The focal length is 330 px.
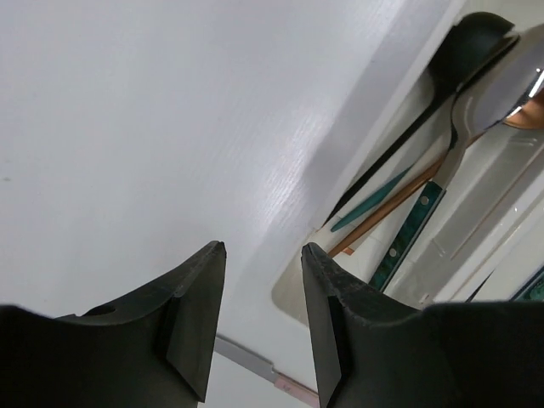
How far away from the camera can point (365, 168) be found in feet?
0.81

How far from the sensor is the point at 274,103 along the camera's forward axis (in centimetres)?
25.4

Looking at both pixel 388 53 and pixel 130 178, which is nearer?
pixel 388 53

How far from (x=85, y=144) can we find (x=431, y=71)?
0.28 metres

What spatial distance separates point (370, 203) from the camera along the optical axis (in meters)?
0.25

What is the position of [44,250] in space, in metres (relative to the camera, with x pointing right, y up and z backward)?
(-0.237, -0.043, -0.339)

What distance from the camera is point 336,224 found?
25.9cm

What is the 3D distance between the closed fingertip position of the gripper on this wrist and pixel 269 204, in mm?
127

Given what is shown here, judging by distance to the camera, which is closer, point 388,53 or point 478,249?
point 478,249

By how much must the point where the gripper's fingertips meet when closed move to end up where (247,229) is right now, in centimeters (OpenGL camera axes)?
(-1.7, -0.1, -13.5)

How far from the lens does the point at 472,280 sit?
19.6cm

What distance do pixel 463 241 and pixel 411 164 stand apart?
62 mm

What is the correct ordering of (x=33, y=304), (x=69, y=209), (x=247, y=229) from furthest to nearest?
(x=33, y=304), (x=69, y=209), (x=247, y=229)

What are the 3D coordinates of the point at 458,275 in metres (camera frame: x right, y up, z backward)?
(0.110, -0.040, -0.197)

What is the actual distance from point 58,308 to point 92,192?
5.77 inches

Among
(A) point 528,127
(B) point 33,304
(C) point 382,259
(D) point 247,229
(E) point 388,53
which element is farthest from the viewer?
(B) point 33,304

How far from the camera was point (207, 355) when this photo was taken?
110 mm

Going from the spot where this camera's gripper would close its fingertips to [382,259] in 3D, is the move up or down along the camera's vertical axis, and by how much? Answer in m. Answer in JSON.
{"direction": "down", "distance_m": 0.022}

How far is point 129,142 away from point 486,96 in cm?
26.5

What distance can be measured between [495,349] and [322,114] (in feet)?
0.77

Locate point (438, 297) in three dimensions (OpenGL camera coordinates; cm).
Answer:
(10.1, -5.4, -20.3)

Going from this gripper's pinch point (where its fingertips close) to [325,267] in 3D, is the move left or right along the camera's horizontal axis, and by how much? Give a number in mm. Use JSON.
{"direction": "right", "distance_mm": 22}

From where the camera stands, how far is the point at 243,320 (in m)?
0.31

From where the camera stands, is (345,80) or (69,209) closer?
(345,80)

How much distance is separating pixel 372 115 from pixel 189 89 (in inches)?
5.69

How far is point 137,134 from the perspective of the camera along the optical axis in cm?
28.5

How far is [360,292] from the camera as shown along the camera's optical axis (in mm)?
85
